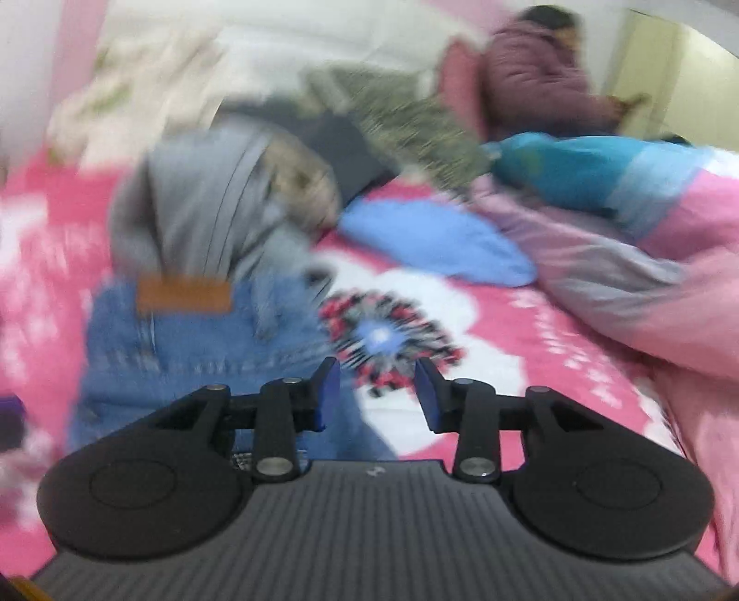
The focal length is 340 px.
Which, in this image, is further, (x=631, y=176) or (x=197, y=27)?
(x=197, y=27)

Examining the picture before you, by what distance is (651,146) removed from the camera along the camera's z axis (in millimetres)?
342

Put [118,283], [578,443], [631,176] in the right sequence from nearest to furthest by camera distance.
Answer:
[578,443]
[118,283]
[631,176]

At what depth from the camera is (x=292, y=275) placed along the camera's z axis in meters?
0.245

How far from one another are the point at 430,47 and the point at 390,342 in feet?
2.832

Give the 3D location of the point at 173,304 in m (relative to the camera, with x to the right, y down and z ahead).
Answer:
(-0.132, 0.010, 0.198)

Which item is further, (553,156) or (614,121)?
(614,121)

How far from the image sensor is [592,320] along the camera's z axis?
38.1cm

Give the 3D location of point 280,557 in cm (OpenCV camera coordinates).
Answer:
(-1.3, 3.7, 3.6)

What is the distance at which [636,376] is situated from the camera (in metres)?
0.335

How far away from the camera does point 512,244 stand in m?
0.450

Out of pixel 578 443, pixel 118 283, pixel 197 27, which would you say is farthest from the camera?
pixel 197 27

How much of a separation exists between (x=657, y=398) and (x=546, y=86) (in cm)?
71.1

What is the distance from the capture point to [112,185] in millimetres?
355

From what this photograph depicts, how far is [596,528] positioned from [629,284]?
16.16 inches

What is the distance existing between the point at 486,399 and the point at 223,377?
6.41 inches

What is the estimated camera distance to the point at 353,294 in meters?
0.332

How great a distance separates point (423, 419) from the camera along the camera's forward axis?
24.1cm

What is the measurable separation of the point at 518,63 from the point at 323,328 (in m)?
0.849

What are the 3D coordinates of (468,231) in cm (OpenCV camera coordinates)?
(11.9, -7.5, 43.4)

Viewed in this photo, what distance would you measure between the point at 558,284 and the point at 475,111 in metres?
0.611

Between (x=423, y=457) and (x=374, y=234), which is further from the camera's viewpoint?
(x=374, y=234)

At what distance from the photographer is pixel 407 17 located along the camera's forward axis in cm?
70.1
